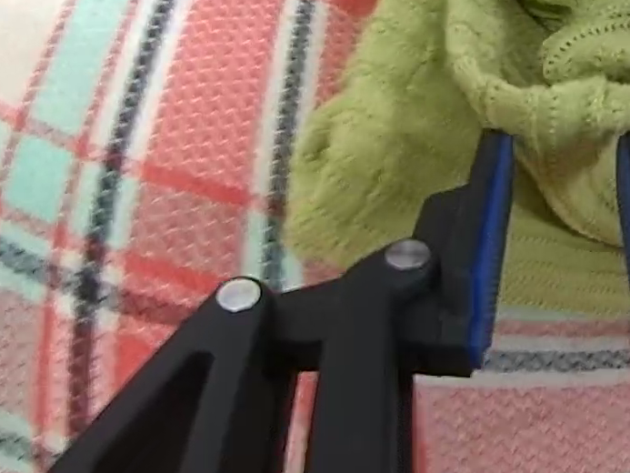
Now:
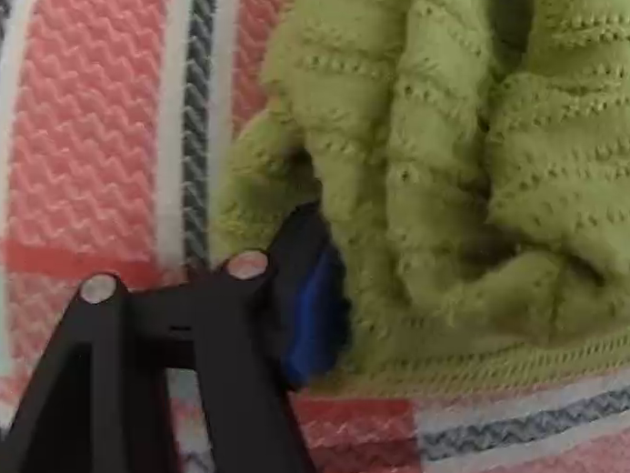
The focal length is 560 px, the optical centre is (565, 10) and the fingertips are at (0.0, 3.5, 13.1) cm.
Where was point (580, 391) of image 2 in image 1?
[553, 344]
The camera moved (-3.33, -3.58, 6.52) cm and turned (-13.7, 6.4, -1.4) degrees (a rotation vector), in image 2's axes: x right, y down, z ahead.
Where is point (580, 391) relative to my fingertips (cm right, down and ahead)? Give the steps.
In image 1: (553, 344)
Lens distortion: too large to triangulate
Depth by eye ~ 13.7 cm
Right of the camera ~ 0.5 cm
Down from the camera ~ 11.2 cm
From the fingertips = (right, down, depth) - fingertips = (0.5, 11.2, 13.7) - (0.0, 3.5, 13.1) = (0.5, 7.7, 0.6) cm
Would the fingertips close on that exact spot? no
